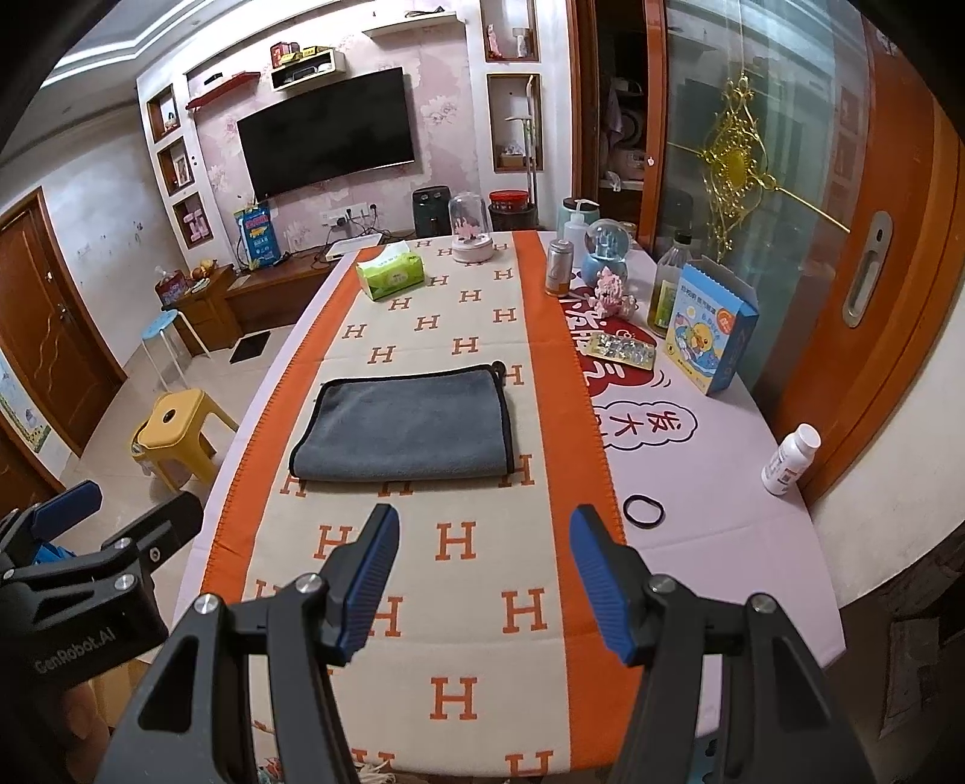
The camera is 38.3 cm above the work surface.
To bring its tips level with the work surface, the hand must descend 26.3 cm.
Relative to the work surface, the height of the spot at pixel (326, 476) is 1.8 cm.
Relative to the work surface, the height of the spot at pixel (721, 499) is 0.0 cm.
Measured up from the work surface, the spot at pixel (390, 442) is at 1.5 cm.
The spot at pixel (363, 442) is 1.7 cm above the work surface.
